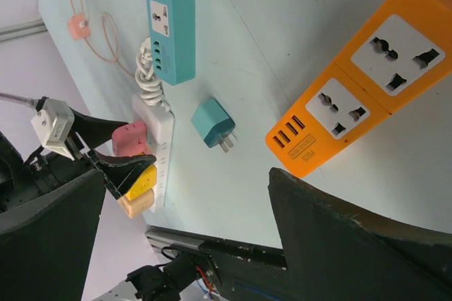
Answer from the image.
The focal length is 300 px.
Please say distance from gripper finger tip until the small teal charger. 19.3cm.
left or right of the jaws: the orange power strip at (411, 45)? Right.
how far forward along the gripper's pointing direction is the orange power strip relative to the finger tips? 5.2cm.
